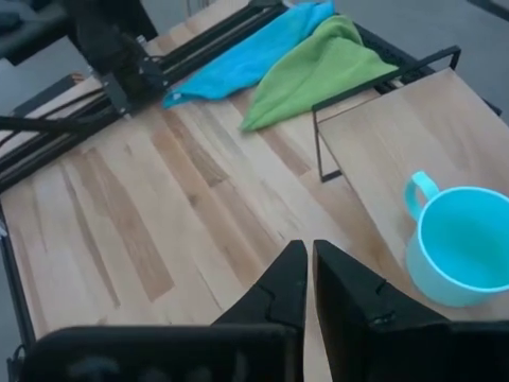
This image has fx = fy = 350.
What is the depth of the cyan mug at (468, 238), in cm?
29.6
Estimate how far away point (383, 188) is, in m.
0.396
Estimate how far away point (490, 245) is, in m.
0.299
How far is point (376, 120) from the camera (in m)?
0.440
